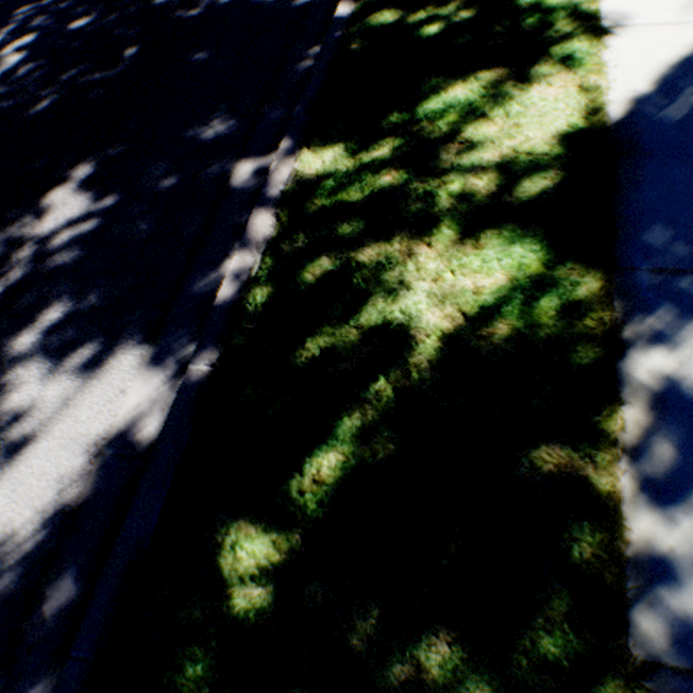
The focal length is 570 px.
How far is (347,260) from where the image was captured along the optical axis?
10.5 ft

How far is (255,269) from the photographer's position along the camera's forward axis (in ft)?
10.8

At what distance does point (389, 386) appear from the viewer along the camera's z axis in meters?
2.72

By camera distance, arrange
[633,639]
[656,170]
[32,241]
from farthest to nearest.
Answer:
1. [32,241]
2. [656,170]
3. [633,639]

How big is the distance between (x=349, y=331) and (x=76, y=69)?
4.23 m

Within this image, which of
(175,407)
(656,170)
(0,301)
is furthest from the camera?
(0,301)

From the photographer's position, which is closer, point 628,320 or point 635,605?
point 635,605

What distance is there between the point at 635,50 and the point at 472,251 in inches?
81.6

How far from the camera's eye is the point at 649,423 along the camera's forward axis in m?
2.42

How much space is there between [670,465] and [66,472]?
111 inches

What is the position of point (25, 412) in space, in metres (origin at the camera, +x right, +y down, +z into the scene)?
(-1.79, 0.36, 3.17)

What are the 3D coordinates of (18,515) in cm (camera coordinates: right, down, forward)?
(-163, 83, 284)

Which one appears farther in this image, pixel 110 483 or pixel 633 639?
pixel 110 483

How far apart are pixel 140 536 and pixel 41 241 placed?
2.45 metres

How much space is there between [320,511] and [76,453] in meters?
1.40

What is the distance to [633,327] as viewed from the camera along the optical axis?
2.67 m

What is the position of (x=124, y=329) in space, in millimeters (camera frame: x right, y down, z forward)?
(-1327, -107, 3373)

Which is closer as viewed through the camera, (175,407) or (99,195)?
(175,407)

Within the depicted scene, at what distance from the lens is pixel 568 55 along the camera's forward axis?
12.6 feet

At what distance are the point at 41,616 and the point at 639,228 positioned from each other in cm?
345

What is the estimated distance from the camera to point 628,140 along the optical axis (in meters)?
3.33

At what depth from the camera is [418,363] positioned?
9.07 feet

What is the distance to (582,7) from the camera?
4128 millimetres
